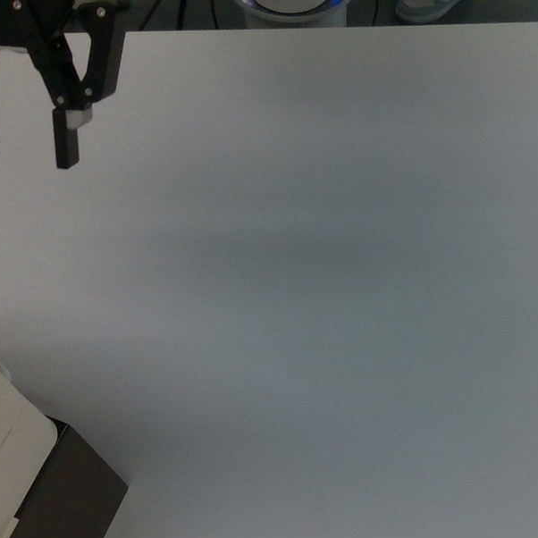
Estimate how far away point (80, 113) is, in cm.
51.0
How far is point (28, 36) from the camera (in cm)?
47.4
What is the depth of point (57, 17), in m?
0.476
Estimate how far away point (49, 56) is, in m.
0.479
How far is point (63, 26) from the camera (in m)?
0.492
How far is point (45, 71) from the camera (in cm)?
48.5
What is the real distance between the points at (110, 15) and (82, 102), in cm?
5.8
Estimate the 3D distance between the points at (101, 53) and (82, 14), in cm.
2.5
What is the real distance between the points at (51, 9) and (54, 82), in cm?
4.2
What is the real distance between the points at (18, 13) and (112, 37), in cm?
5.3
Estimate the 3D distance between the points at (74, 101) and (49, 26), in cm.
4.5
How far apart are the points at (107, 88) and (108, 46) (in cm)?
3.1
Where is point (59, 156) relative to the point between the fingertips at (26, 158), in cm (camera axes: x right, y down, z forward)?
2.7, 0.2, -1.3
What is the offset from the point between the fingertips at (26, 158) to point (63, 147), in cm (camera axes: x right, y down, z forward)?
3.1, -0.4, -1.6
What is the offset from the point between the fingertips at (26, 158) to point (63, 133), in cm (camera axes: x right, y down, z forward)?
3.2, -1.2, -2.0
